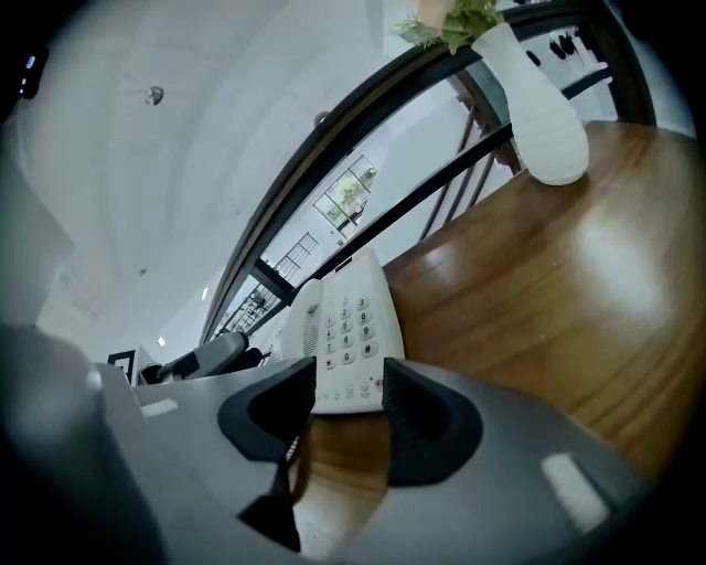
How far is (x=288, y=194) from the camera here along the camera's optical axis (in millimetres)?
434

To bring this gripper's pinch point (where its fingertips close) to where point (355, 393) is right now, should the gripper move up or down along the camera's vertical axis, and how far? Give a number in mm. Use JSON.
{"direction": "down", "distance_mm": 86}

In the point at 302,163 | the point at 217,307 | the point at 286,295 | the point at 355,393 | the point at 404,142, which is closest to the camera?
the point at 355,393

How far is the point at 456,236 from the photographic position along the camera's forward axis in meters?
0.302

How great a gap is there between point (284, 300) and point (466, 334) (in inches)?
24.00

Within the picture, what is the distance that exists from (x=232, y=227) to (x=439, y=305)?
245.73 inches

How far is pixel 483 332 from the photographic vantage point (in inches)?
6.18

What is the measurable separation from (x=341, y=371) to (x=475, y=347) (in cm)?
17.2

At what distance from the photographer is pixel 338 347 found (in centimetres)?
23.7

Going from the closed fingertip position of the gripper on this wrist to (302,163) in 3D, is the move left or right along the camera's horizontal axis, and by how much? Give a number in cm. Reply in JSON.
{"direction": "left", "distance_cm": 12.1}

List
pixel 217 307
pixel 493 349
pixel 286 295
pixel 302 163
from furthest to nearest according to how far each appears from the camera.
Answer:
pixel 217 307
pixel 286 295
pixel 302 163
pixel 493 349

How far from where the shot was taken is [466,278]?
0.223m

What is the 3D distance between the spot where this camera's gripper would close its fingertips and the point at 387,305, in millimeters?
143

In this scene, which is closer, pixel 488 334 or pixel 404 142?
pixel 488 334

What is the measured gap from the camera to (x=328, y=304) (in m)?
0.262

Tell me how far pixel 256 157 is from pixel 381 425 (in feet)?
19.446

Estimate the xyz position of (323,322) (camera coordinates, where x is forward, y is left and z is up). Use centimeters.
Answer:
(24.1, 4.1, -6.2)

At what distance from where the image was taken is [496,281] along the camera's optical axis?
0.179m

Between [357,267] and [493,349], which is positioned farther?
[357,267]

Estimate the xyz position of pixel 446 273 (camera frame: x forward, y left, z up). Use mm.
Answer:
(262, -162, 13)

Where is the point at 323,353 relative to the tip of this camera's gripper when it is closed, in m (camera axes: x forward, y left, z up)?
(0.139, 0.036, -0.061)

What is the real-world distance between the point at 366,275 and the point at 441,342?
0.137 m

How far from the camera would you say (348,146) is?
1.161 feet

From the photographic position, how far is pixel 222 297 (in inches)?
28.80

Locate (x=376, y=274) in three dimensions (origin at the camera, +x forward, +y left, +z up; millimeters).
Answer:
(237, -36, 10)

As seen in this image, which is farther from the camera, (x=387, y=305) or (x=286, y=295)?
(x=286, y=295)

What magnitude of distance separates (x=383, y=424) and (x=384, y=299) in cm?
16.3
